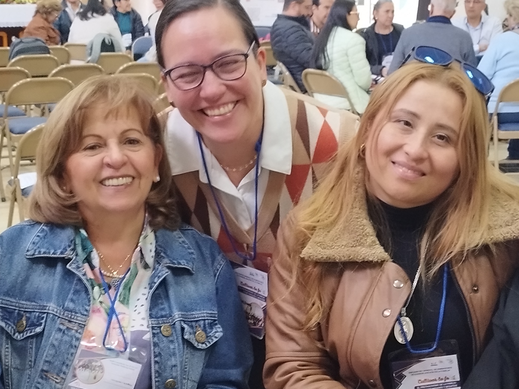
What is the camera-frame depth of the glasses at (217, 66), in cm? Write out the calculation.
Edge pixels: (162, 75), (250, 57)
Actual span parallel to the image plane: about 13.9 cm
Apparent span = sqrt((250 - 162)^2 + (75 - 57)^2) = 90 px
Focal length: about 1040 px
Depth = focal length * actual span / apparent span = 1040 * 13.9 / 90 = 160.6 cm
